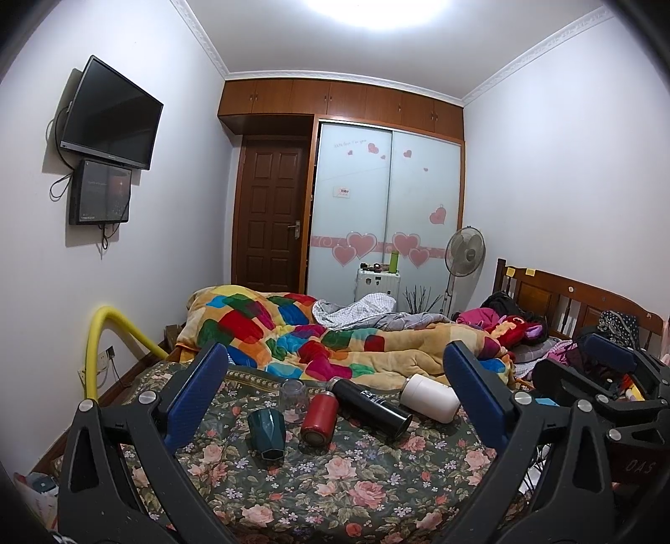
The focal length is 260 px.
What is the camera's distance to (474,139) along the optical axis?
6.663ft

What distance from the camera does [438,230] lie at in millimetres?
2384

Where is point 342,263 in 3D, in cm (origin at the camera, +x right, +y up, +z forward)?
(6.4, 6.3, 240.5)

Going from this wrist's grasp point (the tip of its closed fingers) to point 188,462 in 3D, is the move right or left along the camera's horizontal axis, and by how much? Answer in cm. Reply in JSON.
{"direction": "left", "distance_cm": 29.2}

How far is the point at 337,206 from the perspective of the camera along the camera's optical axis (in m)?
2.327

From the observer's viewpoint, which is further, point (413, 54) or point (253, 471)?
point (413, 54)

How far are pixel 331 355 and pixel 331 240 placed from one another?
1.561m

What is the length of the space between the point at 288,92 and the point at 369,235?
164.0cm

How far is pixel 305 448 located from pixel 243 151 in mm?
3093

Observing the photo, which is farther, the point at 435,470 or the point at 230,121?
the point at 230,121

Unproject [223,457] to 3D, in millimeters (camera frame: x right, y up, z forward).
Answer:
(-207, -347, 349)

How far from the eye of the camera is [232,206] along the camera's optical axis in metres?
2.814

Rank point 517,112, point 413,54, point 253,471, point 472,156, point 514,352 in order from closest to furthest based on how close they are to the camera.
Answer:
point 253,471 < point 514,352 < point 517,112 < point 413,54 < point 472,156

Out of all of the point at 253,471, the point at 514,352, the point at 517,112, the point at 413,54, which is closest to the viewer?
the point at 253,471

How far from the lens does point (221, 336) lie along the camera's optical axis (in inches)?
32.98

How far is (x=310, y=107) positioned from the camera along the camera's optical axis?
2.099 meters

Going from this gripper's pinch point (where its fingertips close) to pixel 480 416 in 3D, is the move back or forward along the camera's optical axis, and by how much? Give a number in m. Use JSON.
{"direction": "back", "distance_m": 0.060}

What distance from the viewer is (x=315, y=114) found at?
211.4 cm

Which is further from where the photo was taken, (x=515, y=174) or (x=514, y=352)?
(x=515, y=174)

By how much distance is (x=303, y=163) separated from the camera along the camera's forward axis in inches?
109.55

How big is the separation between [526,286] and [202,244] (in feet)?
8.895

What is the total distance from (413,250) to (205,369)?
2.460m

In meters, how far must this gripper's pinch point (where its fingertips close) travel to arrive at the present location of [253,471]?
0.400

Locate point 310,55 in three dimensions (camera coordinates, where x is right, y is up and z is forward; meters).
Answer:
(-0.218, 1.907, 1.687)

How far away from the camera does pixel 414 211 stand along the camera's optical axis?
234.9 cm

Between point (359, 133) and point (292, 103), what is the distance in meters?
0.714

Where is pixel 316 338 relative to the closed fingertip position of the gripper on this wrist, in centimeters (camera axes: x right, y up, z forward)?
(-7.5, -24.2, 87.8)
